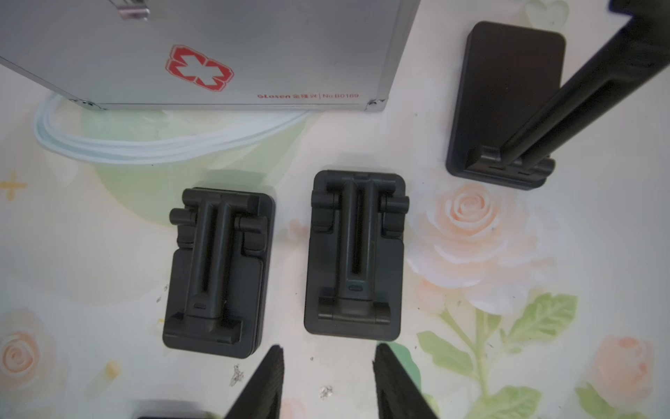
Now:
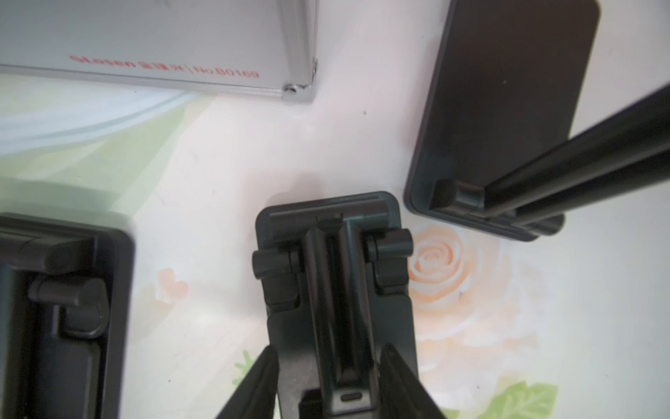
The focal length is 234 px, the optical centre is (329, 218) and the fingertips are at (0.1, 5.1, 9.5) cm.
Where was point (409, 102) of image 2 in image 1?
[444, 106]
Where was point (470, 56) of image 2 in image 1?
[482, 73]
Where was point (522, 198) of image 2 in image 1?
[523, 145]
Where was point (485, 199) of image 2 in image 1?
[501, 154]
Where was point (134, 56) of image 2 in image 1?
[291, 91]
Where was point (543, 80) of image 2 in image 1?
[533, 84]
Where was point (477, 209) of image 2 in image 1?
[496, 162]
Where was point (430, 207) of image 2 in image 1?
[465, 167]
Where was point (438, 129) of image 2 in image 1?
[466, 119]
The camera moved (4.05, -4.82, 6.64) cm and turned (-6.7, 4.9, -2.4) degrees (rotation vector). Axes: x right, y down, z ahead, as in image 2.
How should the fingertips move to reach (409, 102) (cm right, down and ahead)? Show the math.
In image 1: (444, 106)
Lens distortion: small
With the camera's turn undone = (444, 106) rotated by (6.7, -4.9, 2.4) degrees = (432, 80)
Disparity in x = 432 − 409 = 23 px
Pixels from centre = 432 − 329 = 103 px
Depth = (focal length × move right − pixels from centre × move ahead) ÷ disparity = (234 × 4.05 − 103 × 6.64) ÷ 23 = (947.7 − 683.92) ÷ 23 = 263.78 ÷ 23 = 11.5 cm
Right of the camera ≈ 4.0 cm
Down from the camera ≈ -5.3 cm
From the fingertips = (right, down, depth) − fingertips = (4.0, -5.3, 11.5) − (0.1, 5.1, 9.5) = (3.9, -10.4, 2.0) cm
Between the fingers? no
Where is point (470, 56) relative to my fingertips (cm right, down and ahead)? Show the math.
In image 1: (482, 73)
Lens distortion: small
With the camera's turn undone = (482, 73) rotated by (6.7, -4.9, 2.4) degrees = (472, 48)
Disparity in y = 48 − 56 = -8 px, too small to triangulate
Depth by eye ≈ 11.6 cm
Right of the camera ≈ 7.0 cm
Down from the camera ≈ -7.5 cm
From the fingertips = (right, down, depth) − fingertips = (7.0, -7.5, 11.6) − (0.1, 5.1, 9.5) = (6.9, -12.6, 2.1) cm
Between the fingers? no
